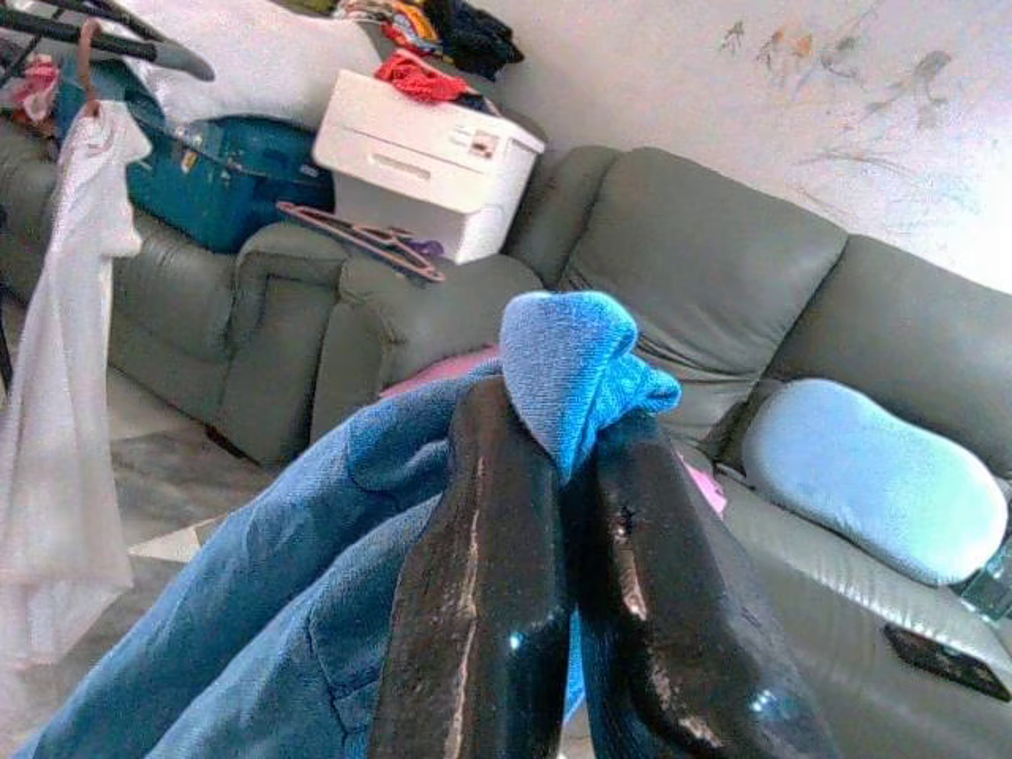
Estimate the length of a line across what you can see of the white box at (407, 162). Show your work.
True size: about 42.1 cm
Edges: (320, 129), (518, 204)
Size in pixels = sqrt((518 - 320)^2 + (204 - 129)^2) = 212 px
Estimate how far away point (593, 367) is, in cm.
7.4
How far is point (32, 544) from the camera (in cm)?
74.9
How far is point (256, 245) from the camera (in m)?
1.106
